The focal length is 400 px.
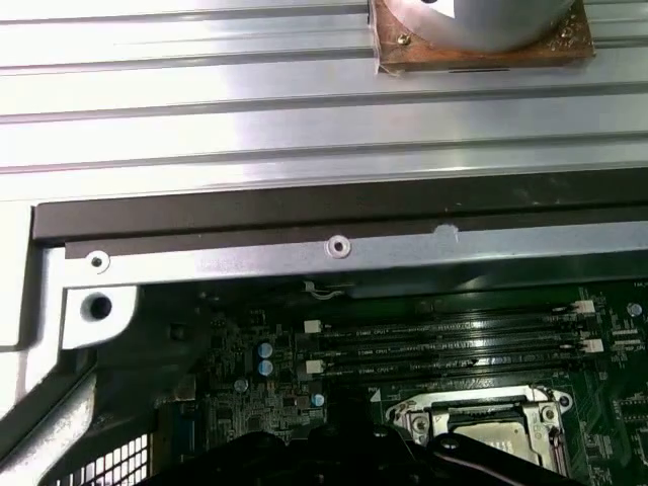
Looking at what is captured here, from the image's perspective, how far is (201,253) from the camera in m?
0.082

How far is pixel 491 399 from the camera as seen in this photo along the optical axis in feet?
0.716

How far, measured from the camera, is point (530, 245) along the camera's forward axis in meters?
0.085

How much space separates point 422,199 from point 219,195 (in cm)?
4.3

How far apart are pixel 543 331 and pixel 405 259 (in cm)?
18.4

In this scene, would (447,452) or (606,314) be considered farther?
(606,314)

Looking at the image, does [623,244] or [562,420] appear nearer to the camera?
[623,244]

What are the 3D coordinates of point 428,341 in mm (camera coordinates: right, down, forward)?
(60, 53, 226)

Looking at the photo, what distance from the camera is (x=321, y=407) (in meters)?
0.214

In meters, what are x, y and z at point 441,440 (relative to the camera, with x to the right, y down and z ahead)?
(0.032, 0.052, 0.108)

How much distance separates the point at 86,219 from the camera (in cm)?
8.3

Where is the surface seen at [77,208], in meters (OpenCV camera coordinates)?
(-0.051, -0.008, 0.083)

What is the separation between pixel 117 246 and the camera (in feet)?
0.271

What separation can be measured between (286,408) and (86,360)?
147mm

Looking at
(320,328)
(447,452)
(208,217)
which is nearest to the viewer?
(208,217)

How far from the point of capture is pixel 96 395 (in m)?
0.092

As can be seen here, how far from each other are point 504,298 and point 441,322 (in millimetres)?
40

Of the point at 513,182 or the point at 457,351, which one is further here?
the point at 457,351

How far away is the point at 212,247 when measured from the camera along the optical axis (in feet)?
0.270

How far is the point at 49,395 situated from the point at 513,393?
8.59 inches

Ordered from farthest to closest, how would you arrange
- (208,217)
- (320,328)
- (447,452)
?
(320,328)
(447,452)
(208,217)

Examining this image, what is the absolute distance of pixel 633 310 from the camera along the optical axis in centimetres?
23.1
